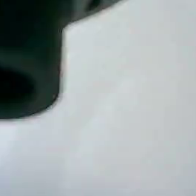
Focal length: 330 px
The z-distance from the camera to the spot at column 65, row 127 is 19.6 cm.
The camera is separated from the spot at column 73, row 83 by 18.9 cm.
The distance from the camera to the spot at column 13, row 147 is 20.2 cm.
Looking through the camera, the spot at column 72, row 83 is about 18.9 cm away.
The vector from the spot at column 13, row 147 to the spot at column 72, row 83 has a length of 5.3 cm.
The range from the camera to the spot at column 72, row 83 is 18.9 cm.
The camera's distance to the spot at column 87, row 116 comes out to 19.4 cm.
